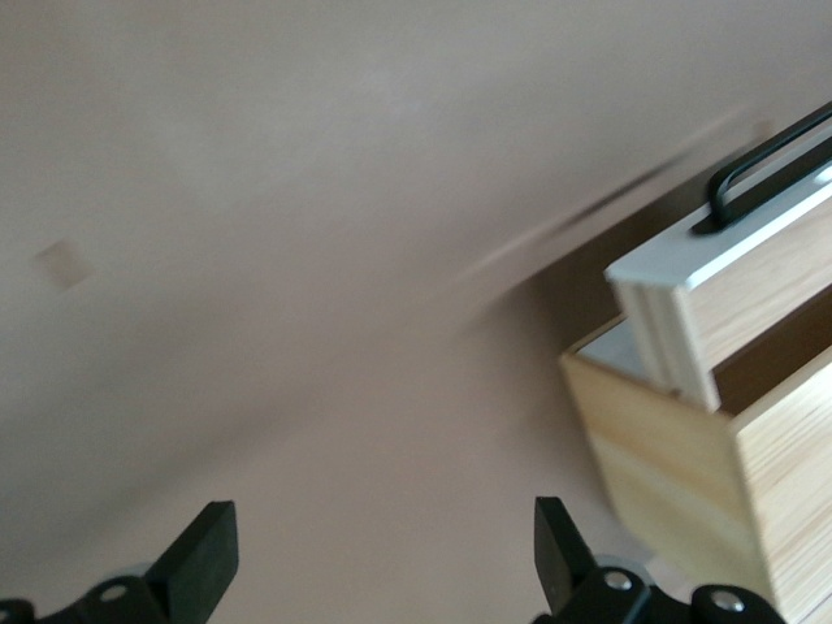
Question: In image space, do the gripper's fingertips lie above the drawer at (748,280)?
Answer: No

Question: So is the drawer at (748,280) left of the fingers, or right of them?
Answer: Right

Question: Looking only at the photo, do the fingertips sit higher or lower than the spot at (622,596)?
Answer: Higher

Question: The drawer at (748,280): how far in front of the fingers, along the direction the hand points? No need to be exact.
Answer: 218 mm

